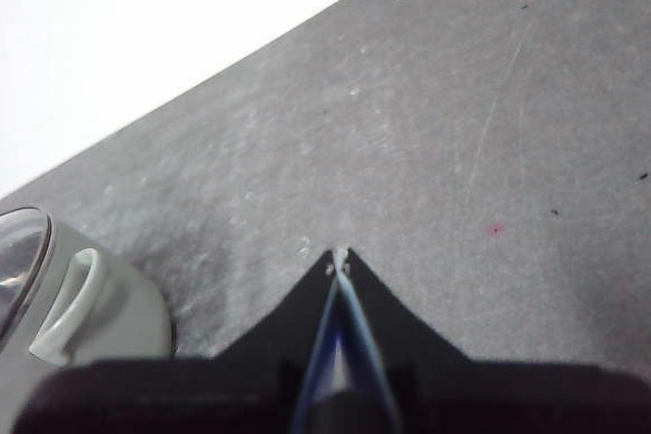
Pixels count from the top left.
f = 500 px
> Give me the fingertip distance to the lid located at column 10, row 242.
395 mm
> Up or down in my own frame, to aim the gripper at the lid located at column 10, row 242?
down
